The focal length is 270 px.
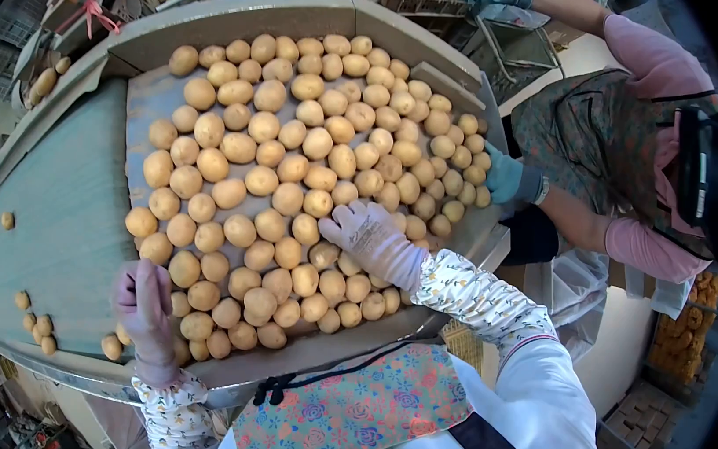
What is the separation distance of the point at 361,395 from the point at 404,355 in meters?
0.07

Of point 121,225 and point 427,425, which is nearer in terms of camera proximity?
point 427,425

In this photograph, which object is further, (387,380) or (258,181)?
(258,181)

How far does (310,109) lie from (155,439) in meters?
0.53

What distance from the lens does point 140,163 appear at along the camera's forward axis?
1.052 ft

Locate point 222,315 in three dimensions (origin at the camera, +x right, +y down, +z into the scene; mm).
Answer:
(-197, 131, 344)

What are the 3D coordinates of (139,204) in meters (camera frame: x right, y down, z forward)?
(-0.338, -0.037, 0.320)

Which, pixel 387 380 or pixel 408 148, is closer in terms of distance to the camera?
pixel 387 380

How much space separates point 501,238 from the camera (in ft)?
1.51

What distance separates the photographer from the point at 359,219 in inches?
14.10

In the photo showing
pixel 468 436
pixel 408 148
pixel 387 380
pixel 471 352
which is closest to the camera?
pixel 468 436

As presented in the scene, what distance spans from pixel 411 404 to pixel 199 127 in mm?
423

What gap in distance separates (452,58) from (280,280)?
47.6cm

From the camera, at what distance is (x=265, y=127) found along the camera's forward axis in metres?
0.36

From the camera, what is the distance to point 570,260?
0.94 metres

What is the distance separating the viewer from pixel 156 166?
298mm

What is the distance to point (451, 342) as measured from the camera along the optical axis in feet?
3.80

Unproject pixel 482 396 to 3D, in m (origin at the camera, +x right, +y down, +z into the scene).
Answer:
(0.126, 0.166, 0.210)

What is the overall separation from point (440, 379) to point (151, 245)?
0.40m

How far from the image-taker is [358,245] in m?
0.35

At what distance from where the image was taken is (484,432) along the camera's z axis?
159 mm

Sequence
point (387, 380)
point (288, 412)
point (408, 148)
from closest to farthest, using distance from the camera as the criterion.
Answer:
point (288, 412) < point (387, 380) < point (408, 148)

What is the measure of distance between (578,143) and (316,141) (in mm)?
698
